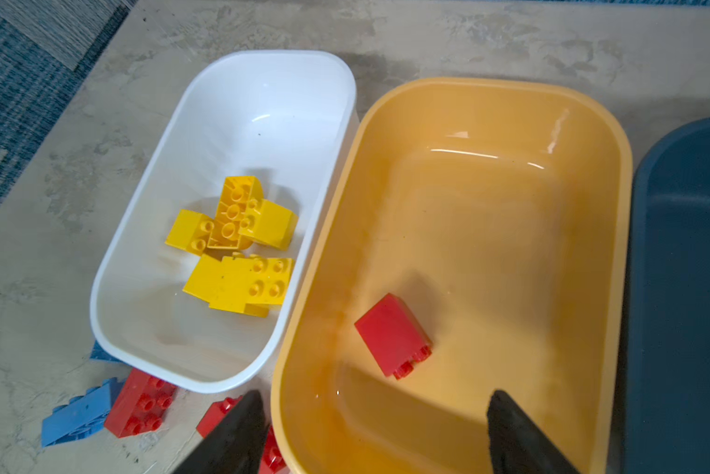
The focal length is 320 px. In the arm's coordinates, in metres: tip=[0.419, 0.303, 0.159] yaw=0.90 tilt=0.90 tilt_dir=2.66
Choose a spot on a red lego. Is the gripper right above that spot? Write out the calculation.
Red lego: at (388, 328)
Going straight down, the gripper lands at: (422, 400)
Error right in the image ≈ -0.016 m
Error up in the image ≈ 0.040 m
Image right, in the arm's axes = (cos(yaw), sin(yaw)) = (cos(0.90), sin(0.90)) = (0.622, 0.783)
Image up, in the arm's axes = (-sin(yaw), cos(yaw)) = (-0.783, 0.622)
Move = error right × image right + error up × image up = -0.016 × (0.622, 0.783) + 0.040 × (-0.783, 0.622) = (-0.041, 0.012) m
New position = tip + move = (0.419, 0.303) + (-0.041, 0.012) = (0.378, 0.315) m
Distance to move = √((-0.041)² + 0.012²) = 0.043 m
Lined up (within 0.02 m)? 0.043 ≥ 0.02, so no
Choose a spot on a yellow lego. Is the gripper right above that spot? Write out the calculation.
Yellow lego: at (192, 226)
Going straight down, the gripper lands at: (422, 400)
Error right in the image ≈ -0.186 m
Error up in the image ≈ 0.122 m
Image right, in the arm's axes = (cos(yaw), sin(yaw)) = (cos(0.90), sin(0.90)) = (0.622, 0.783)
Image up, in the arm's axes = (-sin(yaw), cos(yaw)) = (-0.783, 0.622)
Move = error right × image right + error up × image up = -0.186 × (0.622, 0.783) + 0.122 × (-0.783, 0.622) = (-0.211, -0.070) m
New position = tip + move = (0.419, 0.303) + (-0.211, -0.070) = (0.208, 0.233) m
Distance to move = √((-0.211)² + (-0.070)²) = 0.222 m
Lined up (within 0.02 m)? 0.222 ≥ 0.02, so no
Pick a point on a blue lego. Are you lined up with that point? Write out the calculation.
Blue lego: at (74, 422)
Going straight down, the gripper lands at: (422, 400)
Error right in the image ≈ -0.265 m
Error up in the image ≈ -0.019 m
Image right, in the arm's axes = (cos(yaw), sin(yaw)) = (cos(0.90), sin(0.90)) = (0.622, 0.783)
Image up, in the arm's axes = (-sin(yaw), cos(yaw)) = (-0.783, 0.622)
Move = error right × image right + error up × image up = -0.265 × (0.622, 0.783) + (-0.019) × (-0.783, 0.622) = (-0.150, -0.219) m
New position = tip + move = (0.419, 0.303) + (-0.150, -0.219) = (0.269, 0.084) m
Distance to move = √((-0.150)² + (-0.219)²) = 0.265 m
Lined up (within 0.02 m)? 0.265 ≥ 0.02, so no
